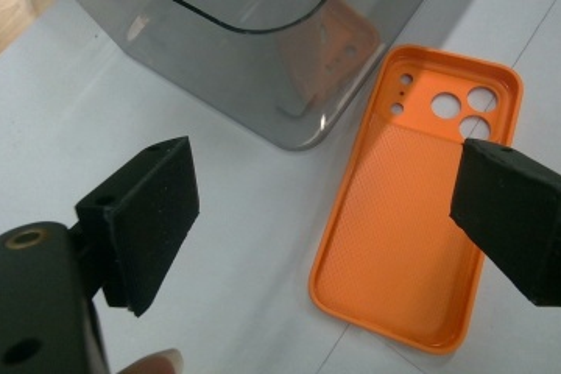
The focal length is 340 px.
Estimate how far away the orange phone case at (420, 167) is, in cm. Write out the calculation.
True span ≈ 15.5 cm
Edges: (381, 333), (447, 53)
Span in the image = √((447 − 381)² + (333 − 53)²) = 288 px
Depth = focal length × true span ÷ span in the image = 340 × 15.5 ÷ 288 = 18.3 cm
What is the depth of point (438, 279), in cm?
16.5
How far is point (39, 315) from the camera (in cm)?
5.0
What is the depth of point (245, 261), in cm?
17.9
